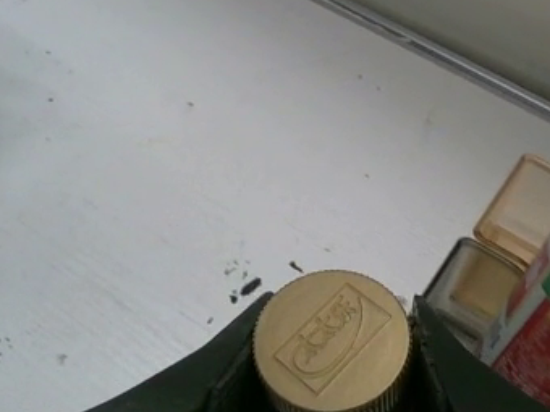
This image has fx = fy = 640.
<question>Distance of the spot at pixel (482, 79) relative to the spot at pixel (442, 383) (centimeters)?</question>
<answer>About 49.3 centimeters apart.</answer>
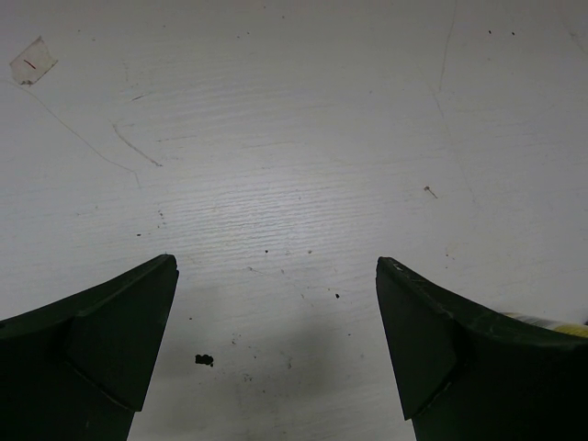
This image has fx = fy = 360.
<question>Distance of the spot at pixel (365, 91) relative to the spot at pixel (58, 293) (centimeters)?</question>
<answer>About 22.9 centimeters apart.</answer>
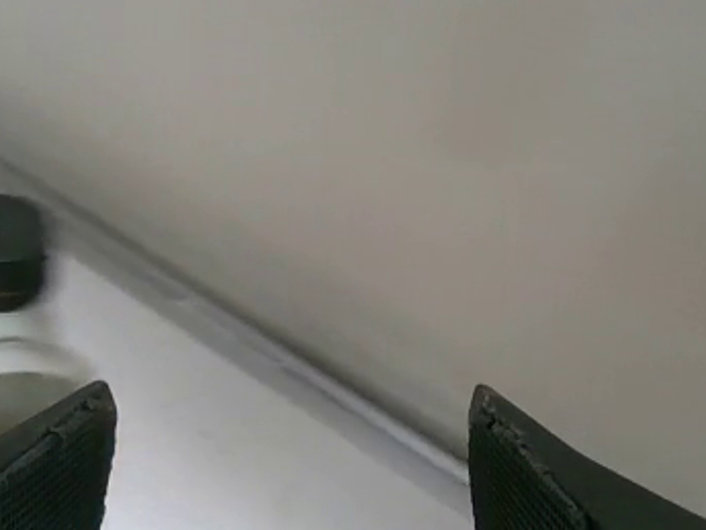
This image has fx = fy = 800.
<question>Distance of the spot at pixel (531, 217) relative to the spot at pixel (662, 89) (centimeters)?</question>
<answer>About 9.5 centimeters apart.</answer>
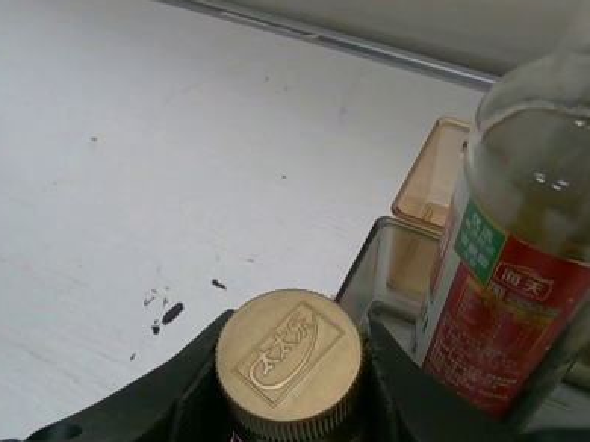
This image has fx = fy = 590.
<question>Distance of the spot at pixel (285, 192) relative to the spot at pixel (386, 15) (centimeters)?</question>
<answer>About 21.4 centimeters apart.</answer>
